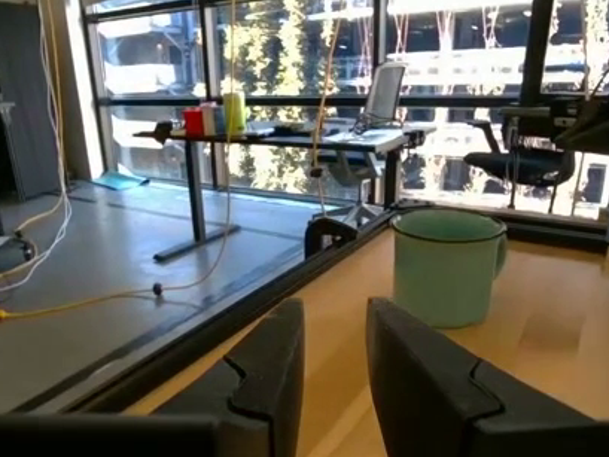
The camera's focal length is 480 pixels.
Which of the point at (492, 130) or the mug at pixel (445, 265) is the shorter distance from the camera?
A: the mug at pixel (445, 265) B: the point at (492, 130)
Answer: A
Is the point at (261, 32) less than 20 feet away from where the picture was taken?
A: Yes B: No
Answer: A
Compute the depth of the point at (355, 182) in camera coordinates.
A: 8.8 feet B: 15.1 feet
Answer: A
